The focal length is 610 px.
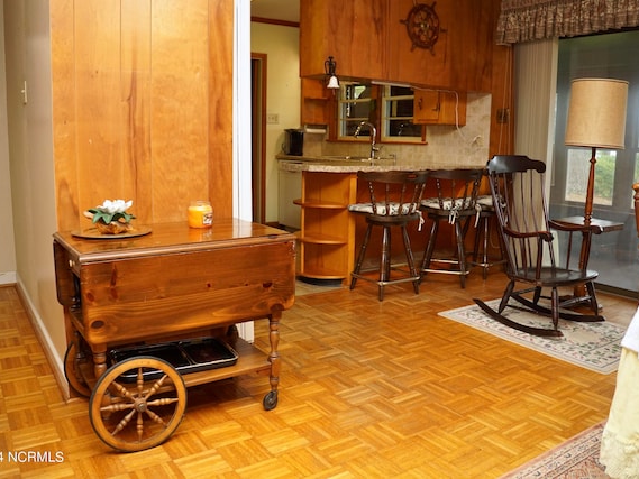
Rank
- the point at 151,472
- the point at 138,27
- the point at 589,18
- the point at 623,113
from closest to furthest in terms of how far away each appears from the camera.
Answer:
the point at 151,472 < the point at 138,27 < the point at 623,113 < the point at 589,18

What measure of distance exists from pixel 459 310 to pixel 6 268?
322cm

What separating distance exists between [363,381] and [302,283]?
1.90 metres

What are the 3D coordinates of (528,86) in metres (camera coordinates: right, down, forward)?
(1.68, -1.23, 4.88)

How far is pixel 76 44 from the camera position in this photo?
7.75 ft

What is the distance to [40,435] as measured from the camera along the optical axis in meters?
2.21

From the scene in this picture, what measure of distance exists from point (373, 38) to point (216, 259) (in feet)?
9.98

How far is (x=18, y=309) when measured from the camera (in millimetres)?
3810

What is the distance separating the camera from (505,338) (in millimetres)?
3376

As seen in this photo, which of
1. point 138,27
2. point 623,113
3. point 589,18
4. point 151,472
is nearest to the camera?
point 151,472

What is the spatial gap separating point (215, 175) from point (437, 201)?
238 centimetres

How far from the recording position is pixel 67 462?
2041 mm

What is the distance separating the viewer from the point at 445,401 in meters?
2.57

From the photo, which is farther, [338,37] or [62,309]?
[338,37]

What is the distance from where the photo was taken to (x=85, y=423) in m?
2.31

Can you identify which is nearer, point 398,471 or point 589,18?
point 398,471

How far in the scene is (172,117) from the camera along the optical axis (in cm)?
262

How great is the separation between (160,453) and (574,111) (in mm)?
2955

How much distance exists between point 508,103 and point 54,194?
382 centimetres

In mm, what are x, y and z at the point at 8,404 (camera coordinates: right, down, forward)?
(-1265, 671, 2473)

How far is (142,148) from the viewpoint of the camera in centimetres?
257

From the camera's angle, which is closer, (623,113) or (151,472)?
(151,472)

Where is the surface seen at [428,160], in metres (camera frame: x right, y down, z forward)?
(1.02, -0.73, 5.66)
